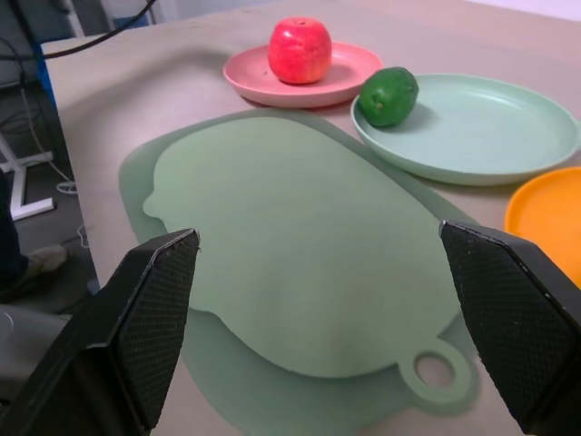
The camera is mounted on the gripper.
Query: Find the distance between the spot at (319,235) and the spot at (542,288). Give it in cm.
Result: 18.8 cm
Query: Which is closer: the spot at (542,288), the spot at (319,235)?
Result: the spot at (542,288)
Query: Camera-to-spot at (544,333) range? Give it in cm.
Result: 6.2 cm
Query: what is distance of the spot at (148,288) to the camera
Give it in cm.
Result: 6.7 cm
Query: depth of the spot at (485,85)
Give it in cm.
Result: 38.1 cm
Query: What distance separates the spot at (284,315) from the camera? Give it in cm.
Result: 20.3 cm
Query: depth from camera for the spot at (419,195)
Give it in cm.
Result: 27.3 cm
Query: Could you work out the distance between the spot at (148,288) and the spot at (284,315)? Give it in cm.
Result: 14.4 cm
